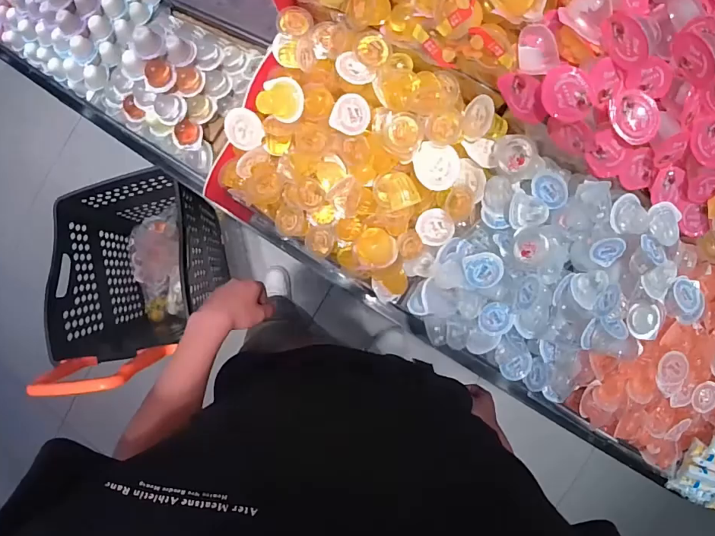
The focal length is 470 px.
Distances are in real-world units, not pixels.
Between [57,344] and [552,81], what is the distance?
1111 millimetres

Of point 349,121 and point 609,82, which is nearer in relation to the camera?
point 609,82

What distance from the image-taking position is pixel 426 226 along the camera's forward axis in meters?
0.585

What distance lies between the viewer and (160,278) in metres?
1.402

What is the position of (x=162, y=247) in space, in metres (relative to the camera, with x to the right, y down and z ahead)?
(-0.591, -0.054, 1.338)

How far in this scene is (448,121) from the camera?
0.504 metres

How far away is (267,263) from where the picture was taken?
1628 millimetres

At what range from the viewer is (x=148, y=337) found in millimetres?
1421

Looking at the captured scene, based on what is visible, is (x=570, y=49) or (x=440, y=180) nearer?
(x=570, y=49)

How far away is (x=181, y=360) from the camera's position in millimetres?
516

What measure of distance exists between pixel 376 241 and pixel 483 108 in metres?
0.211

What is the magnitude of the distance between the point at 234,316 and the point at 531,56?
0.477 m

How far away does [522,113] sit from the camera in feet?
1.565

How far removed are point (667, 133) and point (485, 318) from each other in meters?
0.326

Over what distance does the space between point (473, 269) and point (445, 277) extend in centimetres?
4.5

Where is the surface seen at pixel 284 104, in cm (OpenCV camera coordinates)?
(-8.7, -20.0, 54.2)

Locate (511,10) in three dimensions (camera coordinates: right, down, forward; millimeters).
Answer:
(172, -255, 413)

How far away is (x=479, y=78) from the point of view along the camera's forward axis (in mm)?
477

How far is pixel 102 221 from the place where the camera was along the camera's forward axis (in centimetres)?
127.2

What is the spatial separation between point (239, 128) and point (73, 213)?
822 mm
